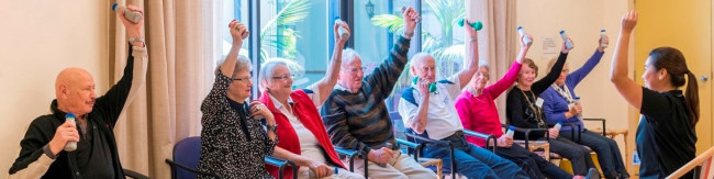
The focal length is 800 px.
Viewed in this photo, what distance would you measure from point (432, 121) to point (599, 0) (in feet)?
9.63

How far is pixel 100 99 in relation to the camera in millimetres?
3156

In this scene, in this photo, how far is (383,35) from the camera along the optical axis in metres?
6.48

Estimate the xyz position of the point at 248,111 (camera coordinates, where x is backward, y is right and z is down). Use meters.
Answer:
(-3.65, -0.49, 0.10)

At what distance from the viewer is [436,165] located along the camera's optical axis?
4730 millimetres

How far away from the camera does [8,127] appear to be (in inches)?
113

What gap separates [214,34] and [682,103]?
7.57 feet

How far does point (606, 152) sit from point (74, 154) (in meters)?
4.07

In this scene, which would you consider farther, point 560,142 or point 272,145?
point 560,142

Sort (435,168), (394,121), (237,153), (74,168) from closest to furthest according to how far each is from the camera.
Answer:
(74,168)
(237,153)
(435,168)
(394,121)

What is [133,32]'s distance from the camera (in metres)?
3.16

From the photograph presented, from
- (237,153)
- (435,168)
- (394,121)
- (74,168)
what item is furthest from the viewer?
(394,121)

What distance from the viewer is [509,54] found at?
6.08m

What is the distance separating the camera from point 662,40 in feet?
24.0

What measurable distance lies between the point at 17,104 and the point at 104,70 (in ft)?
1.96

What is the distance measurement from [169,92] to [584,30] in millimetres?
4313

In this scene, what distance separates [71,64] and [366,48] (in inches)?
138

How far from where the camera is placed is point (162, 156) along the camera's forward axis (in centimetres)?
373

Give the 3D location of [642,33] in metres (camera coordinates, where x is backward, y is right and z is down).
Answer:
(-7.43, 2.64, -0.52)

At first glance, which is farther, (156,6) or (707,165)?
(156,6)

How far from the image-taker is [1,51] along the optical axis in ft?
9.16

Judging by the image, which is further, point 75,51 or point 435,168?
point 435,168

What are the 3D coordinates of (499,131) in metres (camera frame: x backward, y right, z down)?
(-5.32, 0.94, 0.28)
